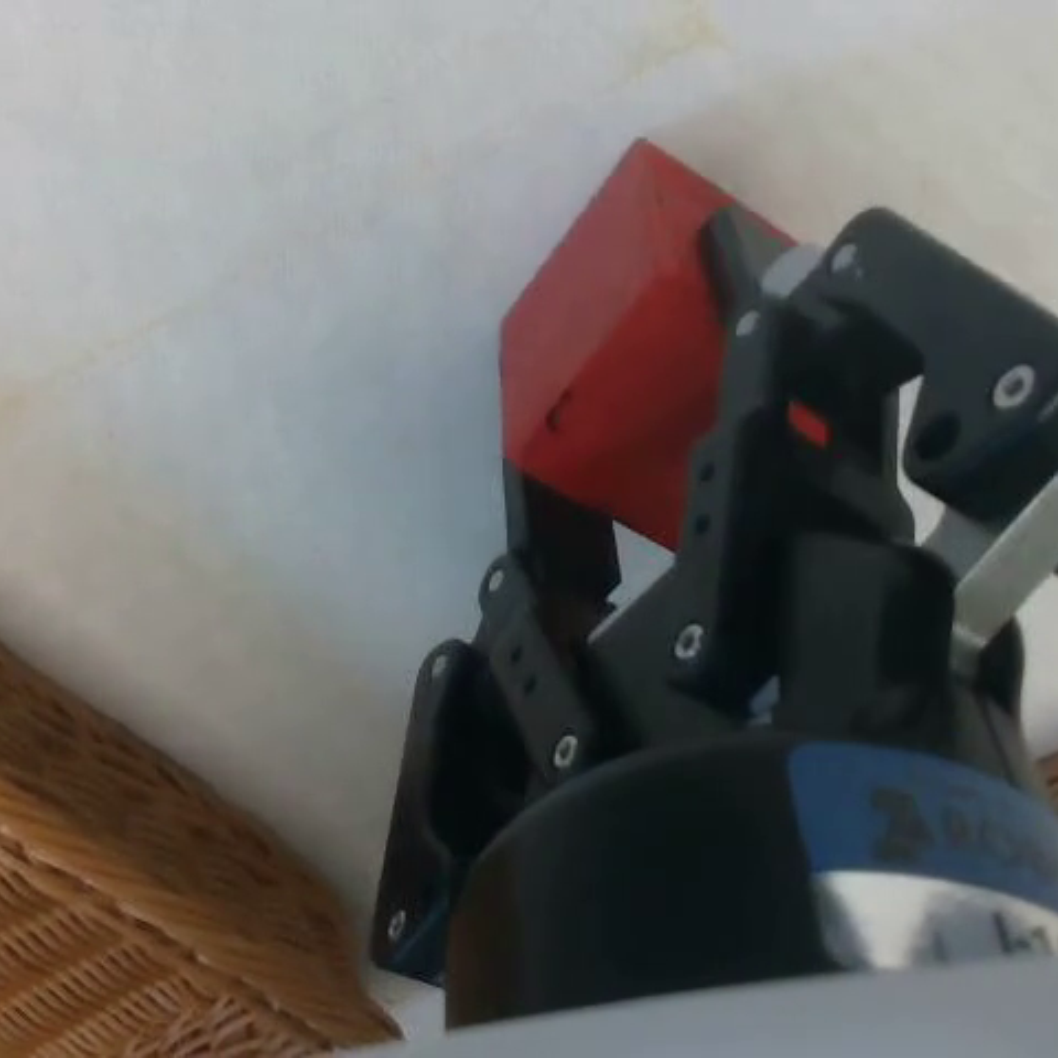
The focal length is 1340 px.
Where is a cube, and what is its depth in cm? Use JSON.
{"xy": [609, 373], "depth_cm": 23.1}
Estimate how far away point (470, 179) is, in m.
0.264
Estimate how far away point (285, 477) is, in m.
0.311
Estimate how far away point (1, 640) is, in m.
0.345
